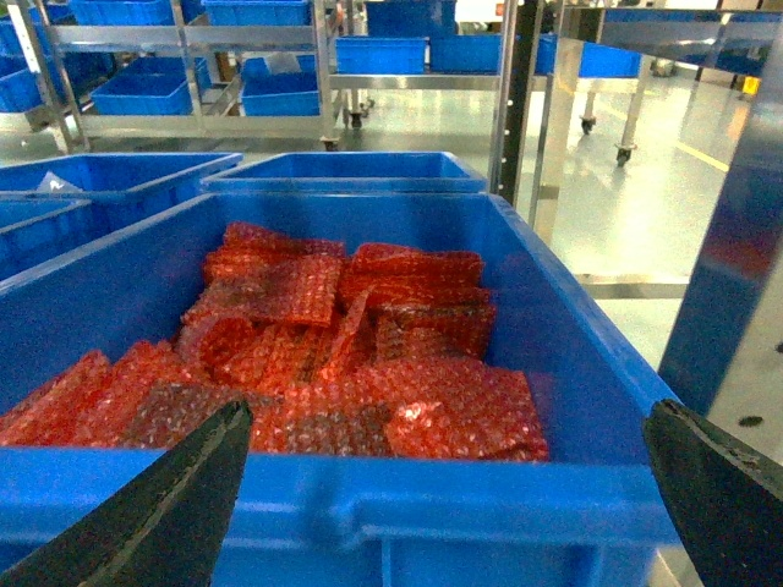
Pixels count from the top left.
Aligning the claw with the large blue bin seen at <580, 520> in the tool frame takes 4.2cm to the right and 5.3cm down.
From the lens, the large blue bin seen at <580, 520> is about 14.0cm away.
